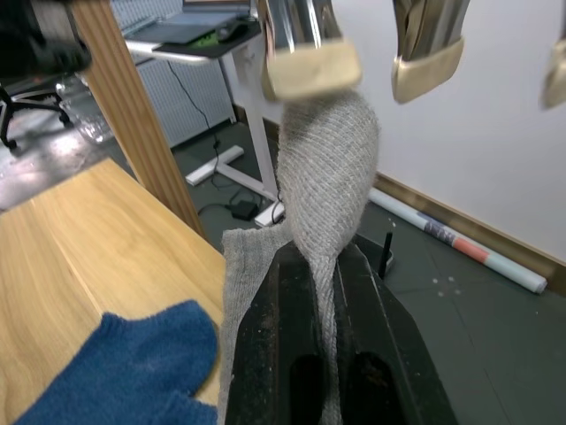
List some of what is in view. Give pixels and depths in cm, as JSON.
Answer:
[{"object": "soft light grey sock", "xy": [328, 178], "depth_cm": 7.8}]

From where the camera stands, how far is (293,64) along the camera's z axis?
0.07 m

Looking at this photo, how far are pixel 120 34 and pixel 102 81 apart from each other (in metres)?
0.05

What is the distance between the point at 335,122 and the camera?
0.08m

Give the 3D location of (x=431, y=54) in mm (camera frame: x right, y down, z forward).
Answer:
(41, -43, 95)

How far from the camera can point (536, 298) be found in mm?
874

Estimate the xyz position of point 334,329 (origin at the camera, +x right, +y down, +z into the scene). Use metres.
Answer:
(0.010, 0.024, 0.068)

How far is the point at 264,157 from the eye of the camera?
4.063ft

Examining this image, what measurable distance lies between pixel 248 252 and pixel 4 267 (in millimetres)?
358

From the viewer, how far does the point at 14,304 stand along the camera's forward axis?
307mm

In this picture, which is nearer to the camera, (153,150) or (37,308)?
(37,308)

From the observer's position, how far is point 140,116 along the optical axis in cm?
38.8

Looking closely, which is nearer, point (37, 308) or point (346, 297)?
point (346, 297)

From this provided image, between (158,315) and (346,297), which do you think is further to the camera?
(158,315)

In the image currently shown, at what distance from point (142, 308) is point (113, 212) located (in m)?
0.15

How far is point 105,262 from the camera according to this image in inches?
12.75

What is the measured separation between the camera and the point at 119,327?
25.4 centimetres

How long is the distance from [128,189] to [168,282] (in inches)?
6.79
